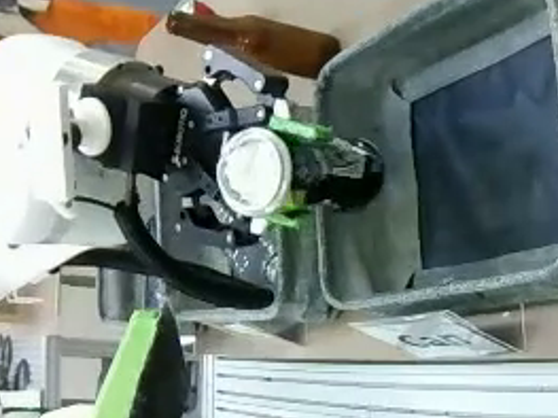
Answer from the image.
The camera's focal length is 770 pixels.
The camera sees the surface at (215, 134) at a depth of 20.3 in.
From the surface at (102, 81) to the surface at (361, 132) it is 11.2 in.
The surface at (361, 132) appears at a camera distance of 28.4 in.
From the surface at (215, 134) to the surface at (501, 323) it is 10.8 in.
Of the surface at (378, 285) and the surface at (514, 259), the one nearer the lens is the surface at (514, 259).
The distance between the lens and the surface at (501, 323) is 23.3 in.
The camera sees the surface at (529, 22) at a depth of 22.4 in.
